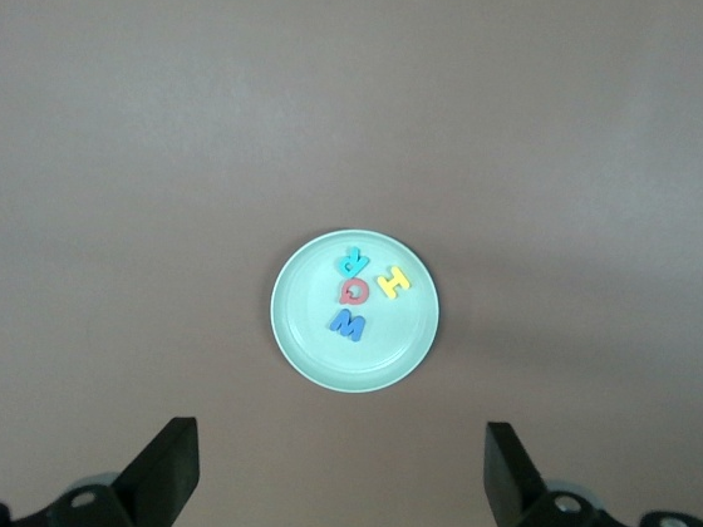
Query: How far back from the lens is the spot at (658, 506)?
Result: 63.4 cm.
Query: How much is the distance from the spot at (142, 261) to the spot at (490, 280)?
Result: 42.6 cm.
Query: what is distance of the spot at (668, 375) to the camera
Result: 60.6 cm.
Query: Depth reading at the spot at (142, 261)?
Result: 60.2 cm.
